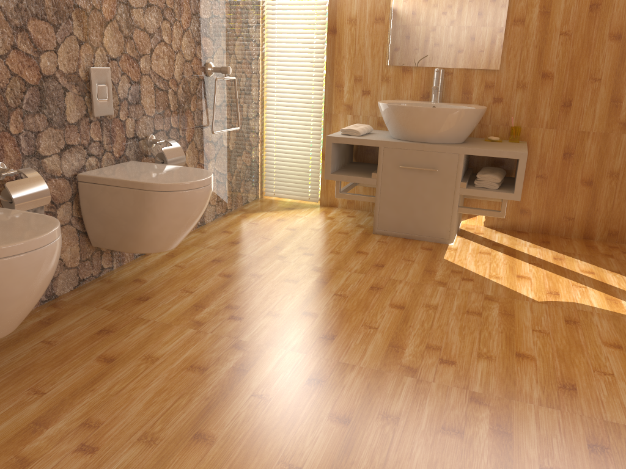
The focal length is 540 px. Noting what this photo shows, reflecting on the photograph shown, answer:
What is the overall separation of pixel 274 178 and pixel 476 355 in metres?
2.38

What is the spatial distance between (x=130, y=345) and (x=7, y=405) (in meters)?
0.44

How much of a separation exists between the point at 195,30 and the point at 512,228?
2276 mm

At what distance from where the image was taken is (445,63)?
133 inches

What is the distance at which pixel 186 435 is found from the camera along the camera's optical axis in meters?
1.49

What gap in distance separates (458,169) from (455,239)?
0.46m

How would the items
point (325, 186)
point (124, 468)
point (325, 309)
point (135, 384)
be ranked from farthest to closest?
point (325, 186) → point (325, 309) → point (135, 384) → point (124, 468)

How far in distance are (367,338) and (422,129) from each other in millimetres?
1467

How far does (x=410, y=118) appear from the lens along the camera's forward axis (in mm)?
3043

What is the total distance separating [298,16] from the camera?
3.63 meters

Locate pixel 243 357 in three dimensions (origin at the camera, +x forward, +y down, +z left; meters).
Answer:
(1.89, 0.43, 0.24)

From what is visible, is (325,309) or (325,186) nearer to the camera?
(325,309)

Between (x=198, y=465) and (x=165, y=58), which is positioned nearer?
(x=198, y=465)

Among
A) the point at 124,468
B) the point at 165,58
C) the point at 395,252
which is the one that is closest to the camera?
the point at 124,468

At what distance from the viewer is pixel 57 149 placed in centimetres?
214

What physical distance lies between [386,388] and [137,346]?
887 millimetres

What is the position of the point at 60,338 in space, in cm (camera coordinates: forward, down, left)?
(197, 38, 92)

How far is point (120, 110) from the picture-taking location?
245 cm

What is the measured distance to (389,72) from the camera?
138 inches

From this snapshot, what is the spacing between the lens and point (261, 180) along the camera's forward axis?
3993 mm

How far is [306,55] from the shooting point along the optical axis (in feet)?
12.0

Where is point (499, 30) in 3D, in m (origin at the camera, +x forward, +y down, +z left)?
(3.22, -1.21, -1.11)

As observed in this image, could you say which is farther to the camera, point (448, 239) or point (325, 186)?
point (325, 186)
